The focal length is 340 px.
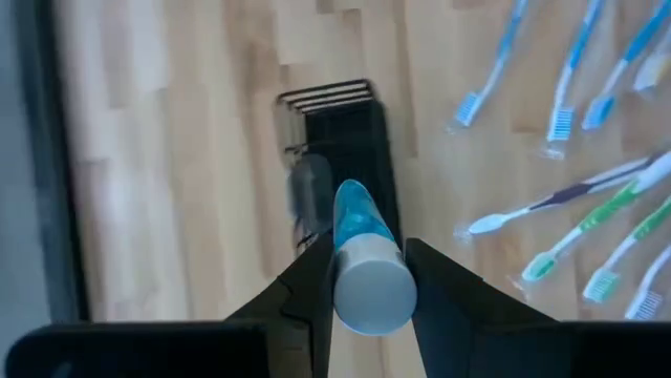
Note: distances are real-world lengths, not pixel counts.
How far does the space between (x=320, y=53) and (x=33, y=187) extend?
0.378 meters

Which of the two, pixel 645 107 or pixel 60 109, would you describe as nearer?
pixel 645 107

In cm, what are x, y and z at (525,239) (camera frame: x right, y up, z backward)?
(17.9, -4.5, -32.4)

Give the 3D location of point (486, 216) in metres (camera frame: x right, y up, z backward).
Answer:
(0.144, -0.023, -0.328)

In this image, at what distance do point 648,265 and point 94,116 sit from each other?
1.965 ft

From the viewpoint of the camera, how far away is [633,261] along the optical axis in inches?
12.18

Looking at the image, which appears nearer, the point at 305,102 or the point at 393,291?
the point at 393,291

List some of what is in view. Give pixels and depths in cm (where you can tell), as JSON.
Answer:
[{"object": "small black mesh organiser", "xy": [333, 137]}, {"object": "teal toothpaste tube", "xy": [360, 231], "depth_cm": 10.7}]

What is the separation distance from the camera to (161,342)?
1.41 inches

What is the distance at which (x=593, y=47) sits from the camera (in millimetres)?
309

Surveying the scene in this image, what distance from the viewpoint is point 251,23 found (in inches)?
14.49

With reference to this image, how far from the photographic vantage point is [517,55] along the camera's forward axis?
32.1 cm

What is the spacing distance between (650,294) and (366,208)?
0.341 m

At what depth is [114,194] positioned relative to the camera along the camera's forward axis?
39.1 cm

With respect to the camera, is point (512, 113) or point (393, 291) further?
point (512, 113)

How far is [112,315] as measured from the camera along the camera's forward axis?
1.303ft

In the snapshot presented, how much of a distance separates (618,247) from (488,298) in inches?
13.19

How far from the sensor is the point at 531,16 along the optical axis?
12.57 inches
